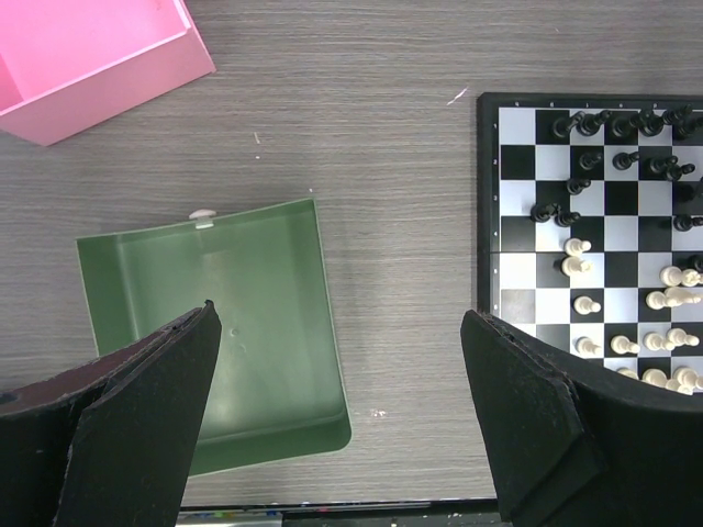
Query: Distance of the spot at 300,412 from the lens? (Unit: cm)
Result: Depth: 38.8 cm.
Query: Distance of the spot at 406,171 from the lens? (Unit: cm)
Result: Depth: 39.2 cm.
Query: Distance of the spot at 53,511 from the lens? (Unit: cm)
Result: Depth: 6.6 cm.
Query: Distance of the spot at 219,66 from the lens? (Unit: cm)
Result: Depth: 38.4 cm.
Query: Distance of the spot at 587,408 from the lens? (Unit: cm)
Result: Depth: 7.3 cm.
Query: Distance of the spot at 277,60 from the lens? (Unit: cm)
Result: Depth: 38.6 cm.
